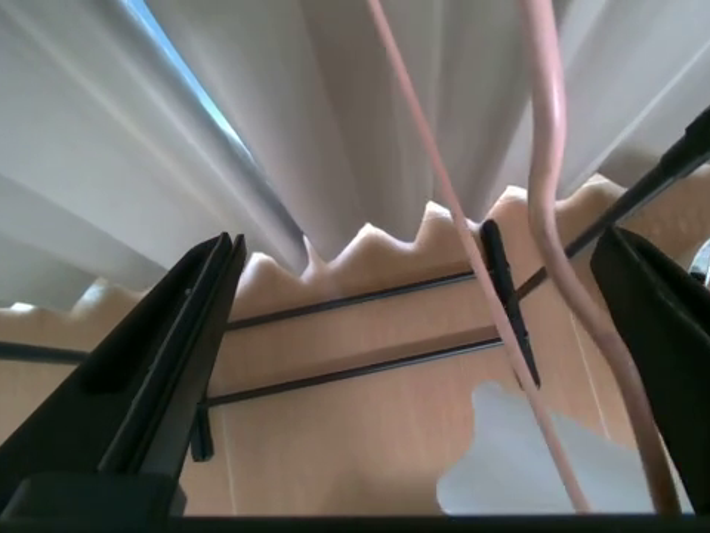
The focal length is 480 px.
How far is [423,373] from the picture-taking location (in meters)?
1.097

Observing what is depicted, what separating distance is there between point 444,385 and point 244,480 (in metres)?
0.493

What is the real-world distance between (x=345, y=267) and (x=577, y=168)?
0.565 m

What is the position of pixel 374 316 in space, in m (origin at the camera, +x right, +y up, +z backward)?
(0.049, -0.117, -1.140)

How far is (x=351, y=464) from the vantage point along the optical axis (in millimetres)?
1061

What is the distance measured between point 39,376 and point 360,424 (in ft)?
2.516

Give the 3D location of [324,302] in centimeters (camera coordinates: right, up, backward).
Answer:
(-7.0, -8.6, -114.8)

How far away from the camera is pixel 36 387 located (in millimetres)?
1162

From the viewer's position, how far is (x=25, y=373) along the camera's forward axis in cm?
117.4

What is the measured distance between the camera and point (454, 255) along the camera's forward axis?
1151mm

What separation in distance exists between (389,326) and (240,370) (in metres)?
0.364

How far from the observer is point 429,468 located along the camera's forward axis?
1042 mm

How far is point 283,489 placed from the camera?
1.064m

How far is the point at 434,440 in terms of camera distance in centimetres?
105.6

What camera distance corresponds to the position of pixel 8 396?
1164 millimetres

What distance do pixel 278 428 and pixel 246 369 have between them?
0.510 feet

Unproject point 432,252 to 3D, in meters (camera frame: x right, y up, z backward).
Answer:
(0.190, 0.034, -1.159)

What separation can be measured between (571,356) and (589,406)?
11.2 centimetres
